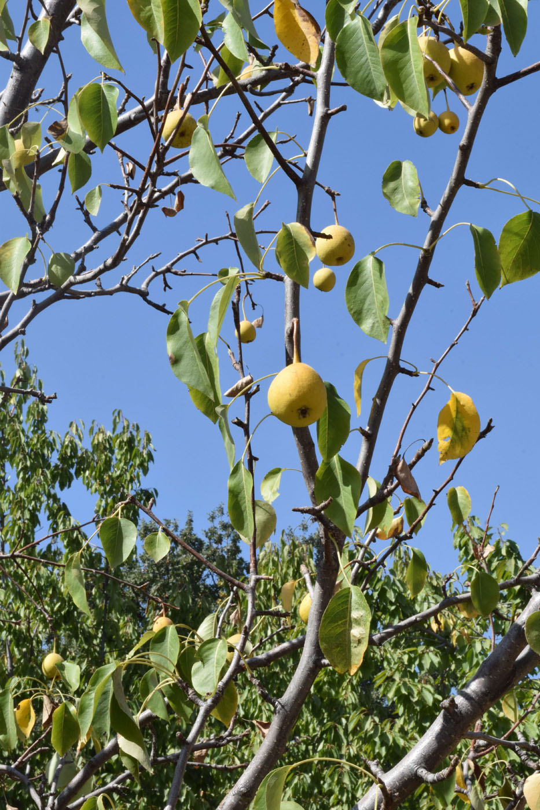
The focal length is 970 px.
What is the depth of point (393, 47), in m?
0.59
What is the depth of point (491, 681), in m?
0.85
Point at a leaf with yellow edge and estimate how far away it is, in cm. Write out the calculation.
Position in the image: (457, 427)
Edge pixels: (447, 460), (464, 394)
Apparent span = √((464 - 447)² + (460 - 394)²) = 68 px
True span ≈ 5.1 cm
Depth = focal length × true span / apparent span = 970 × 5.1 / 68 = 72.8 cm
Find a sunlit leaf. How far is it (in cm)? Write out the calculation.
Position in the image: (369, 297)
Edge pixels: (364, 256), (374, 337)
Apparent span = √((374 - 364)² + (337 - 256)²) = 82 px
True span ≈ 5.4 cm
Depth = focal length × true span / apparent span = 970 × 5.4 / 82 = 63.9 cm
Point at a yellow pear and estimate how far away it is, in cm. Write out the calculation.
Position in the image: (436, 56)
Edge pixels: (431, 36), (437, 84)
Apparent span = √((437 - 431)² + (84 - 36)²) = 48 px
True span ≈ 3.9 cm
Depth = focal length × true span / apparent span = 970 × 3.9 / 48 = 78.8 cm
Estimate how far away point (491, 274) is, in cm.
65.8
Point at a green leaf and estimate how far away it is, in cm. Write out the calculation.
Position in the image: (406, 66)
Edge pixels: (397, 24), (415, 111)
Apparent span = √((415 - 397)² + (111 - 24)²) = 89 px
True span ≈ 5.3 cm
Depth = focal length × true span / apparent span = 970 × 5.3 / 89 = 57.8 cm
